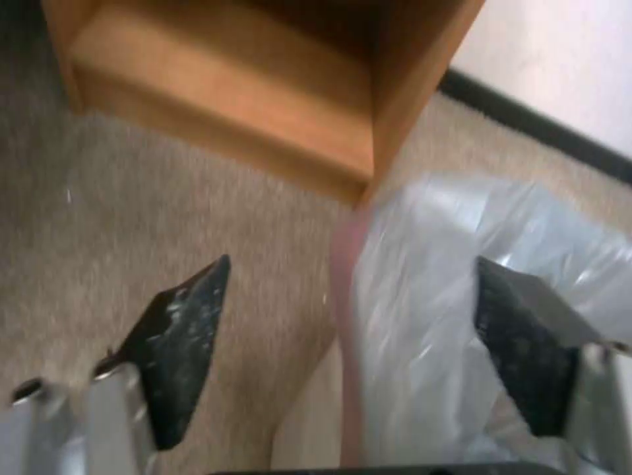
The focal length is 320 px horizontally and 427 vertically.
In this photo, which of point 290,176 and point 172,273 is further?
point 290,176

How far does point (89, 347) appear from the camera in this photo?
1.022ft

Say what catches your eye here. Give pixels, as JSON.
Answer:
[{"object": "bag", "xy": [428, 298]}]

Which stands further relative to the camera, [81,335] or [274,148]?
[274,148]

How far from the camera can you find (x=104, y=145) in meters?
0.397

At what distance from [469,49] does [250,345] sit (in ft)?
2.066

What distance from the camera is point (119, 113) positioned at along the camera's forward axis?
0.410 meters

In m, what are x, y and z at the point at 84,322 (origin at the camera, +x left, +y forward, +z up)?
(0.232, 0.318, -0.064)

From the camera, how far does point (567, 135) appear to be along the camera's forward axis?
29.44 inches

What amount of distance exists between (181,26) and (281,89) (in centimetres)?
14.8

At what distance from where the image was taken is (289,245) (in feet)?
1.410

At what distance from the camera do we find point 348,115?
47.8cm

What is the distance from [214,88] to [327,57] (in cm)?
19.6

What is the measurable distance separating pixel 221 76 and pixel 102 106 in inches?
5.94

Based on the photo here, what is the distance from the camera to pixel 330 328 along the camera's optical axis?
400 millimetres

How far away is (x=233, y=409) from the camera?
330 millimetres

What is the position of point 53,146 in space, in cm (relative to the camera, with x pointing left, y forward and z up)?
(30.9, 37.5, 8.1)

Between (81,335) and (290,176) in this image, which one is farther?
(290,176)
